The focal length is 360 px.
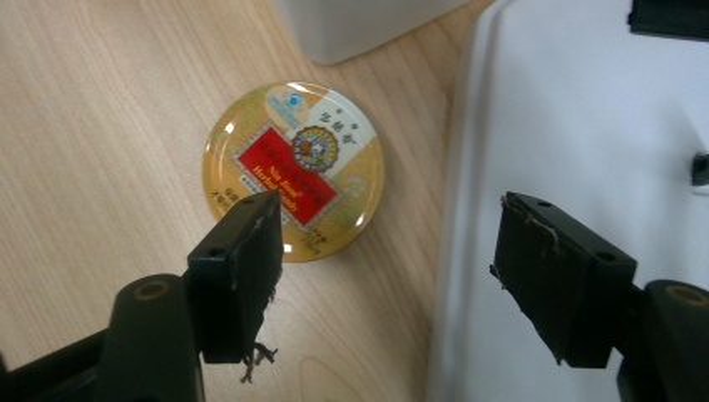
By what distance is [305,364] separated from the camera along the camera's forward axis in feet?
0.526

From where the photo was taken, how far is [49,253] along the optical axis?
15.8 centimetres

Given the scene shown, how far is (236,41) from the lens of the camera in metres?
0.163

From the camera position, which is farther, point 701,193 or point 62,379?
point 701,193

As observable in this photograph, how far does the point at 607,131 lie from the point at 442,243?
0.077 metres

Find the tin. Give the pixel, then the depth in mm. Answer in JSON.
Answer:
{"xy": [291, 168], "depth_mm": 139}

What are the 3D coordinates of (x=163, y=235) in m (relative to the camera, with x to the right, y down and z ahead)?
(-0.084, 0.015, 0.160)

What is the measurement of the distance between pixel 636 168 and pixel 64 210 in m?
0.237

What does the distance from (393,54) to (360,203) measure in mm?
74

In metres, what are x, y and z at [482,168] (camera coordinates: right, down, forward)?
(0.049, -0.012, 0.140)

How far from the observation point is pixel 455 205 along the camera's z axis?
0.151m

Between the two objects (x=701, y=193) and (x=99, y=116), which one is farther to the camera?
(x=99, y=116)

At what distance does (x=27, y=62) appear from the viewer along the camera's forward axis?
0.160 m

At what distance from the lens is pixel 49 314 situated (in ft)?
0.515

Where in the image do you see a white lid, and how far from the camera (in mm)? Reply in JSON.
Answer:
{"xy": [569, 108], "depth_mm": 139}

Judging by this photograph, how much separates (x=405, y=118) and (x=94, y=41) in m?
0.143

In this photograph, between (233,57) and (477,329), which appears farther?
(233,57)

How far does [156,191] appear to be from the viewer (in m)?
0.160

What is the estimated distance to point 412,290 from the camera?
0.163 m
